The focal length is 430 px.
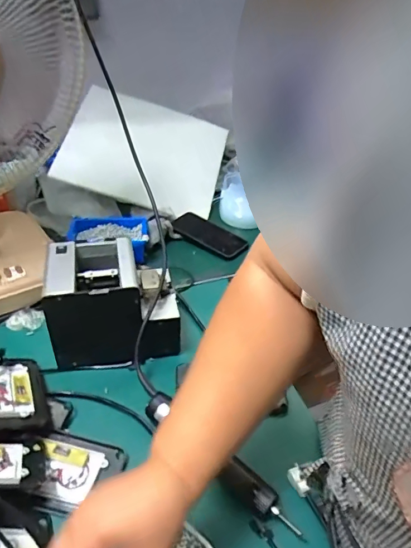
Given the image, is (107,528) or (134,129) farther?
(134,129)

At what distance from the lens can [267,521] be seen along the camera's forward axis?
18.81 inches

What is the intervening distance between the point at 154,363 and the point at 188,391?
295 mm

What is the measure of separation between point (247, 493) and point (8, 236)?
613 millimetres

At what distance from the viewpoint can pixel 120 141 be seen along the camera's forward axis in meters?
1.186

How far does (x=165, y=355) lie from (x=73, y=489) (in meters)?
0.232

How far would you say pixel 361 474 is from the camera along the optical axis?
0.936 ft

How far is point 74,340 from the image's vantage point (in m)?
0.642

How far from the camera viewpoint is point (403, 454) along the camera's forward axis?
0.762 feet

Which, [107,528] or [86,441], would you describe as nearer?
[107,528]

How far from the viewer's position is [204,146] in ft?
4.102

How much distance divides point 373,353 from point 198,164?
1.122 meters

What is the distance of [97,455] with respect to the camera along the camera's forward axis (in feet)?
1.721

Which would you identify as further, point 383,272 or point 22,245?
point 22,245

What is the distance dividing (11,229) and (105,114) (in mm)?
386

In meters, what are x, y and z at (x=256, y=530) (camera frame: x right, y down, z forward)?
(0.057, 0.284, 0.469)

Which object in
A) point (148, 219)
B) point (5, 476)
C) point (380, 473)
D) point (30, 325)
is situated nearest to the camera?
point (380, 473)

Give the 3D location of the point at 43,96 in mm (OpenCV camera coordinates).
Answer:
(-322, -353, 879)

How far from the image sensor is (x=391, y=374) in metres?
0.228

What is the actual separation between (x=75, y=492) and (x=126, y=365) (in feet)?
0.651

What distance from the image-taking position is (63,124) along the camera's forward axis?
2.291 feet

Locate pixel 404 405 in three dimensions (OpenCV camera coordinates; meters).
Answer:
(0.105, 0.070, 0.224)

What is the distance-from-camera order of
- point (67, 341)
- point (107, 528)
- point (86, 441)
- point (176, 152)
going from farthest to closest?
point (176, 152)
point (67, 341)
point (86, 441)
point (107, 528)
